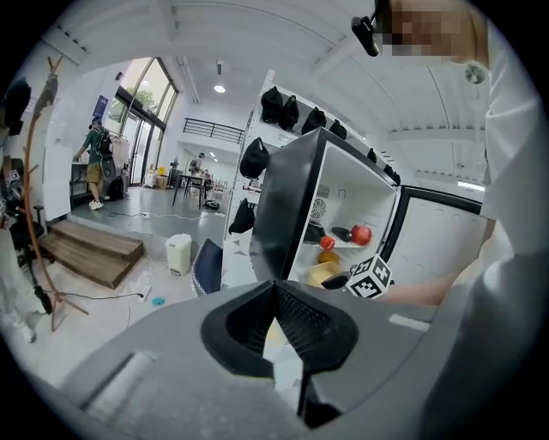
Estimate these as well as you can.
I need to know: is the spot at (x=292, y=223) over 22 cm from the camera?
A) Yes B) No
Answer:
A)
